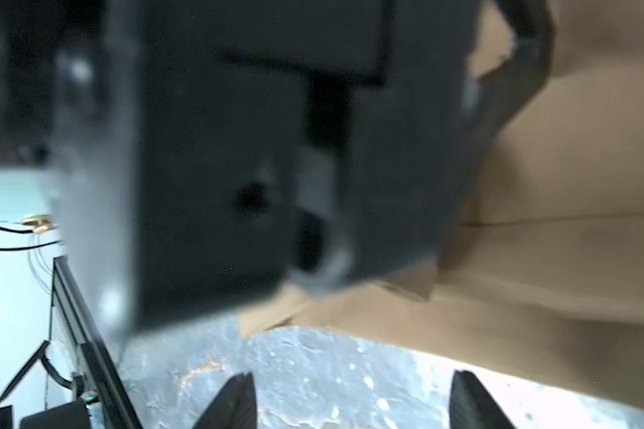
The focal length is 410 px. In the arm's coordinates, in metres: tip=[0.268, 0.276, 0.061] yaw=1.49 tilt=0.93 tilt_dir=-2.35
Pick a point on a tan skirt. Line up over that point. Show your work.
Tan skirt: pixel (603, 174)
Spot straight below the gripper: (470, 342)
Offset right in the picture ≈ 0.038 m
Offset up in the picture ≈ 0.048 m
Picture right, in the arm's axes = (cos(yaw), sin(yaw)) = (cos(1.49), sin(1.49)) = (0.081, 0.997)
Picture up, in the arm's axes = (-sin(yaw), cos(yaw)) = (-0.997, 0.081)
Move = offset right × picture right + offset up × picture up = 0.038 × (0.081, 0.997) + 0.048 × (-0.997, 0.081) = (-0.045, 0.042) m
Target = tip + move = (0.268, 0.276) + (-0.045, 0.042) = (0.223, 0.318) m
Length of the move = √((-0.045)² + 0.042²) = 0.062 m
Lined up before moving (within 0.02 m)? 0.062 ≥ 0.02, so no
